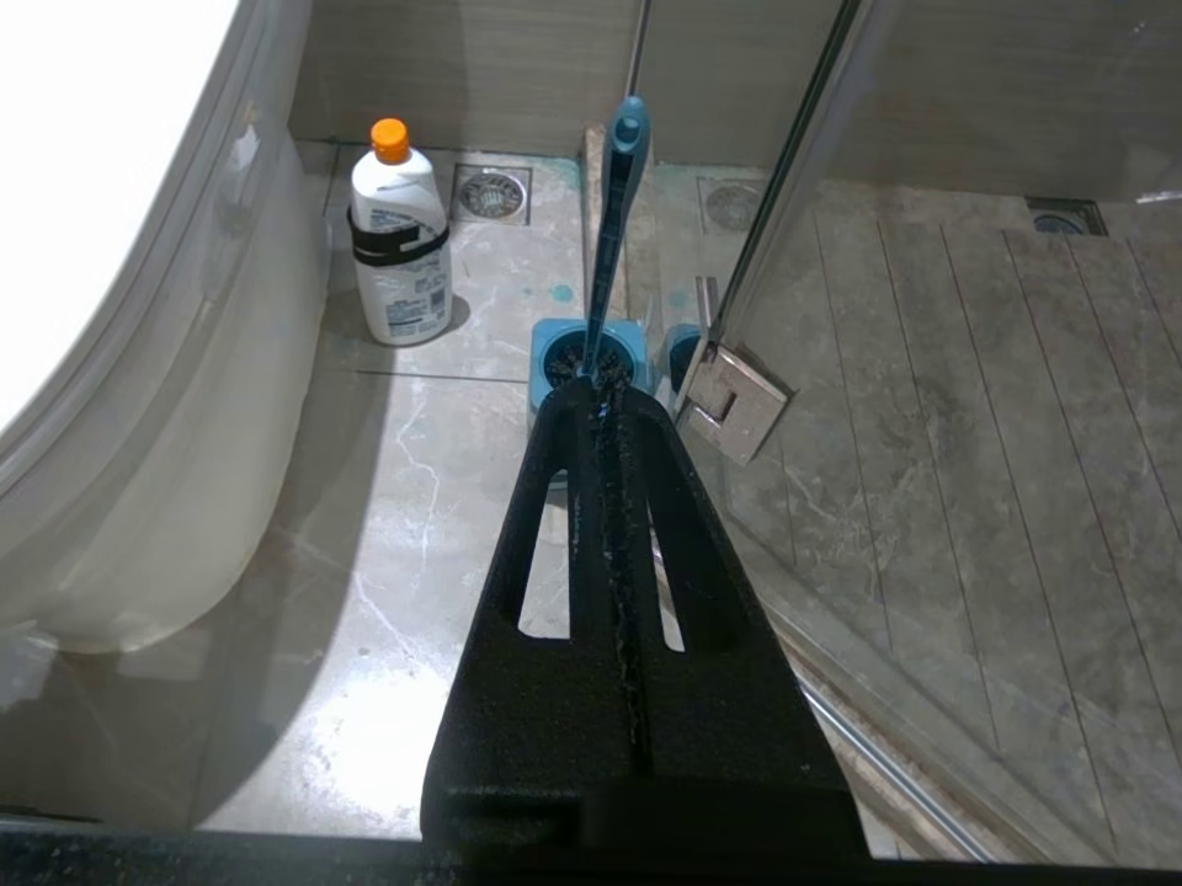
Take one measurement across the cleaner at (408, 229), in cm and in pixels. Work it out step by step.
Real size ~ 8.2 cm
Edges: (352, 237), (447, 225)
Apparent size = sqrt((447 - 352)**2 + (237 - 225)**2) = 96 px
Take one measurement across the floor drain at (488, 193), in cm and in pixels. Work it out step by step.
Real size ~ 7.7 cm
Edges: (456, 192), (526, 196)
Apparent size = sqrt((526 - 456)**2 + (196 - 192)**2) = 70 px
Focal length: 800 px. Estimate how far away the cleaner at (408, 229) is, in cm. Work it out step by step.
Depth = focal length * real size / apparent size = 800 * 8.2 / 96 = 68.3 cm
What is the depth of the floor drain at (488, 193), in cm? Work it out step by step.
Depth = focal length * real size / apparent size = 800 * 7.7 / 70 = 88.0 cm
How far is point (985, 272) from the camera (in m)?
0.352
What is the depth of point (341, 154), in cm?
89.4
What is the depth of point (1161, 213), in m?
0.273
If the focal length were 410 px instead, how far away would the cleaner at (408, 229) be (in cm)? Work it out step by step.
Depth = focal length * real size / apparent size = 410 * 8.2 / 96 = 35.0 cm
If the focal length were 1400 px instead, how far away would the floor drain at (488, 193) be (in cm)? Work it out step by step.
Depth = focal length * real size / apparent size = 1400 * 7.7 / 70 = 154.0 cm
